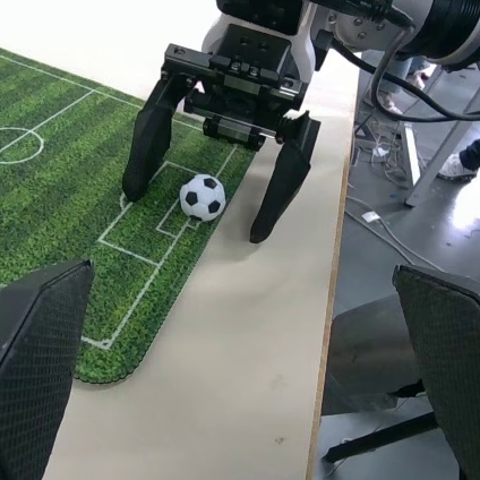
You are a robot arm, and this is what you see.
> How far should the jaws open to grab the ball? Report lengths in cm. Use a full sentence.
The width of the ball is 2.2 centimeters.
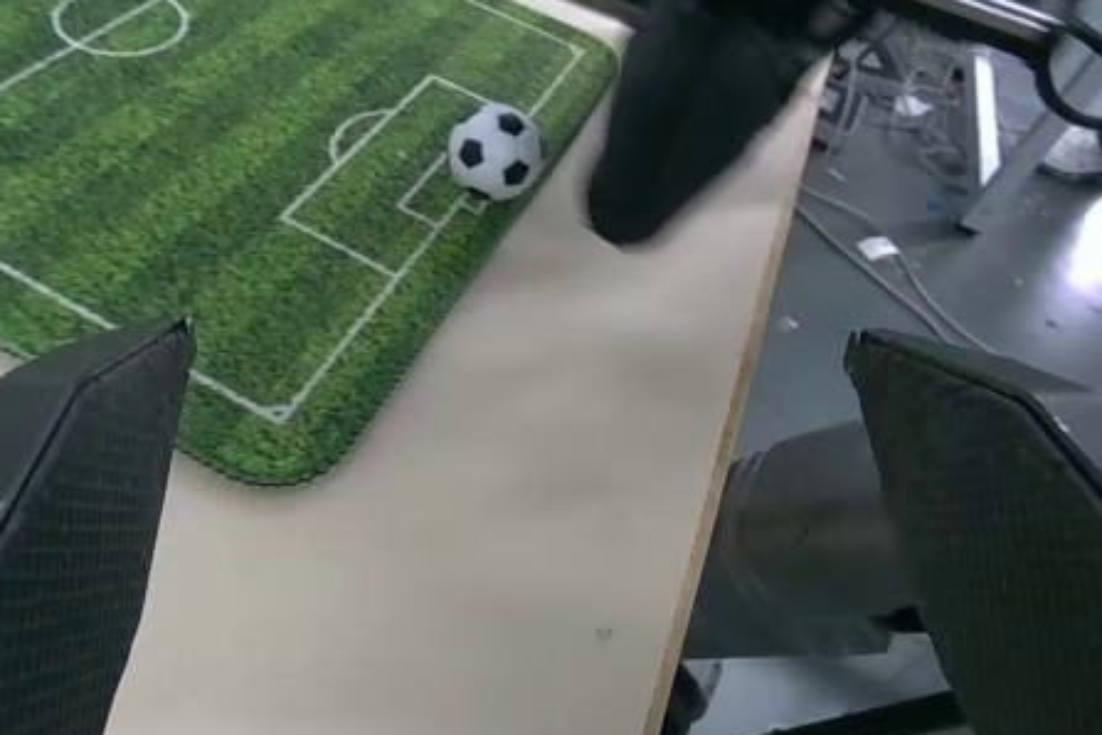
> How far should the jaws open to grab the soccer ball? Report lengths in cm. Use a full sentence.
The width of the soccer ball is 2.2 centimeters.
